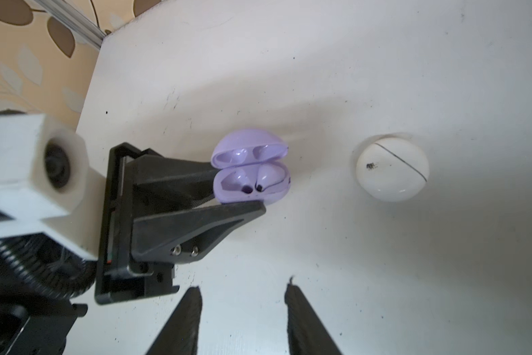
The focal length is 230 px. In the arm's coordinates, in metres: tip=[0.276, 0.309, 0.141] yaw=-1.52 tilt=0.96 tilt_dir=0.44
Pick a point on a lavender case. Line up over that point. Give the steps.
Lavender case: pixel (253, 177)
Going straight down, the gripper lands at: (312, 283)
Offset right in the picture ≈ -0.004 m
Offset up in the picture ≈ 0.060 m
Picture right, in the arm's axes = (cos(yaw), sin(yaw)) = (cos(-1.52), sin(-1.52)) = (0.051, -0.999)
Picture up, in the arm's axes = (-sin(yaw), cos(yaw)) = (0.999, 0.051)
Move = offset right × picture right + offset up × picture up = -0.004 × (0.051, -0.999) + 0.060 × (0.999, 0.051) = (0.060, 0.007) m
Target = tip + move = (0.276, 0.309) + (0.060, 0.007) = (0.336, 0.316) m
Length of the move = √(0.060² + 0.007²) = 0.060 m
Lined up to begin with (within 0.02 m)? 0.060 ≥ 0.02, so no
